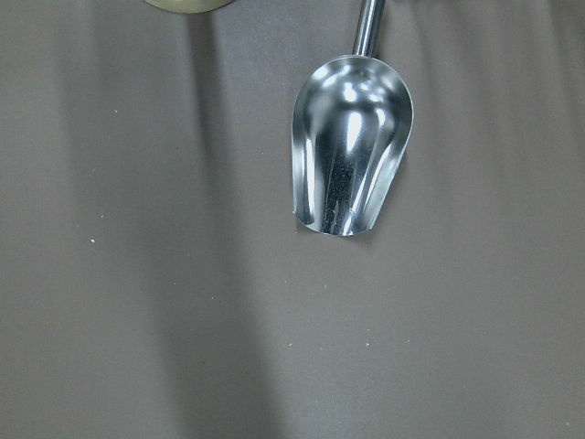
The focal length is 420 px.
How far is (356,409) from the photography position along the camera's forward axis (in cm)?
36.9

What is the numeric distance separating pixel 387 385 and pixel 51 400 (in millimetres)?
297

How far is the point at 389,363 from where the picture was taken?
369 mm

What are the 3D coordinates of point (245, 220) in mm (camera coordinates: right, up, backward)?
(-43, -2, -374)

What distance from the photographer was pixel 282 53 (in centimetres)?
37.7

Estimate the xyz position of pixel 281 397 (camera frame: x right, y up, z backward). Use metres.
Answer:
(-0.010, -0.157, -0.371)

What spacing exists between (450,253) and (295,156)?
15.9 cm

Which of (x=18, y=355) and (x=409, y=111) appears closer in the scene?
(x=409, y=111)

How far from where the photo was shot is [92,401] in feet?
1.23

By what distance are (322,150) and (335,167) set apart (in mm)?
18

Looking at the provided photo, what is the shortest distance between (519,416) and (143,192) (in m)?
0.38

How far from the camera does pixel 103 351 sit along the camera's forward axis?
374 mm

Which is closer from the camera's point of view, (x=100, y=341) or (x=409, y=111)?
(x=409, y=111)

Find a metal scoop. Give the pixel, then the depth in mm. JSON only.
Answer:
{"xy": [351, 145], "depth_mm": 349}

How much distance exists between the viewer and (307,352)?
371 mm

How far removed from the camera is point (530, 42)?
37.1 centimetres

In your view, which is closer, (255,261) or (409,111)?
(409,111)

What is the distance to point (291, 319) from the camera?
1.220ft
